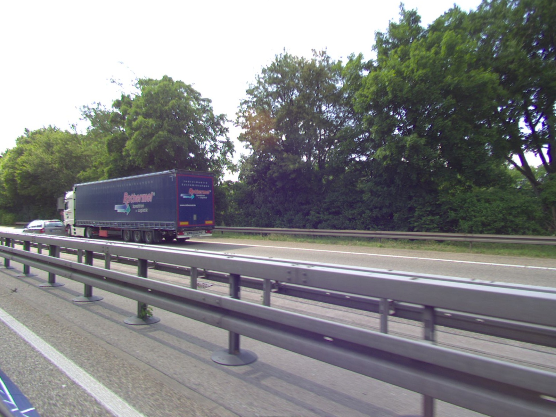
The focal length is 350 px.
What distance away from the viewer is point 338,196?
21436 mm

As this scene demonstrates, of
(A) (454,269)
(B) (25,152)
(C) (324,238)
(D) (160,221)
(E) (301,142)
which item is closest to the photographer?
(A) (454,269)

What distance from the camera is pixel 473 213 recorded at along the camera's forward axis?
16.6 meters

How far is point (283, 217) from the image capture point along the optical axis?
25.2m

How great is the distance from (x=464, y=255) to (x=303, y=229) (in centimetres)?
1159

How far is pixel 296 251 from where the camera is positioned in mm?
15967

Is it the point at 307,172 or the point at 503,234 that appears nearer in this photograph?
the point at 503,234

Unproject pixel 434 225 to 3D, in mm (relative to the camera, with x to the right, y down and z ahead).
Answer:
(8079, 830, 17935)

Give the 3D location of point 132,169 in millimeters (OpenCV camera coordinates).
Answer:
(-14471, -3749, 34241)

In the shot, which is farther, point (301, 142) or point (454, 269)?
point (301, 142)

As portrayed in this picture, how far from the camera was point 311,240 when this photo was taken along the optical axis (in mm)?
19514

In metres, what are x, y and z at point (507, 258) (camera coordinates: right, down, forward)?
(8.24, 1.73, 12.53)

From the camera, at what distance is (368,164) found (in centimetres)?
2322

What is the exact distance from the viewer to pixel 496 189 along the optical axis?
731 inches

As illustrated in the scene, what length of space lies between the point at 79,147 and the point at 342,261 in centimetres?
4747

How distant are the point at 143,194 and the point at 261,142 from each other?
8110 mm

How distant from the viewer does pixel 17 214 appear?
206 feet

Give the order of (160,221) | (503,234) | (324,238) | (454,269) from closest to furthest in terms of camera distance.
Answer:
(454,269), (503,234), (160,221), (324,238)

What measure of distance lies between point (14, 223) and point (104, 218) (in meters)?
45.1

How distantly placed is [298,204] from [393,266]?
1335 cm

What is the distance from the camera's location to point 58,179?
4401cm

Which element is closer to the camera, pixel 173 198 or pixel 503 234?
pixel 503 234

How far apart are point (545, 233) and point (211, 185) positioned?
51.3 feet
